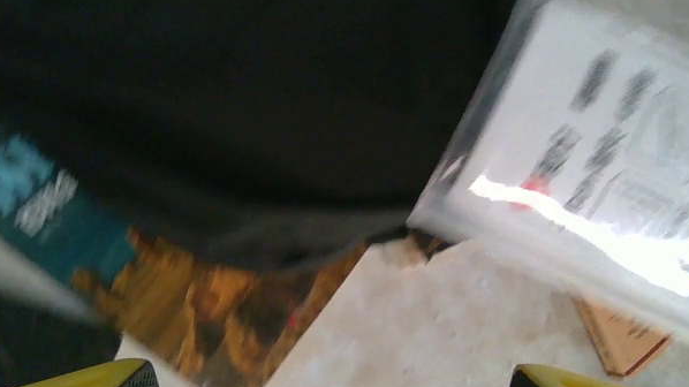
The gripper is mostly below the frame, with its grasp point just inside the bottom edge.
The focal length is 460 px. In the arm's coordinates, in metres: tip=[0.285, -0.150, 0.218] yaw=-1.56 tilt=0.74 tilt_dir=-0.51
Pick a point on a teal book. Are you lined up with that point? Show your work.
Teal book: at (25, 187)
Spot straight below the gripper: (194, 324)
Offset right in the picture: about -0.095 m
Offset up in the picture: about 0.075 m
Picture right, in the arm's axes = (cos(yaw), sin(yaw)) = (cos(-1.56), sin(-1.56)) = (0.011, -1.000)
Picture up, in the arm's axes = (-sin(yaw), cos(yaw)) = (1.000, 0.011)
Move = offset right * picture right + offset up * picture up = -0.095 * (0.011, -1.000) + 0.075 * (1.000, 0.011) = (0.074, 0.096) m
Goal = tip + move = (0.285, -0.150) + (0.074, 0.096) = (0.359, -0.054) m
Length of the move = sqrt(0.074^2 + 0.096^2) = 0.121 m
Lined up (within 0.02 m)? 0.121 >= 0.02, so no
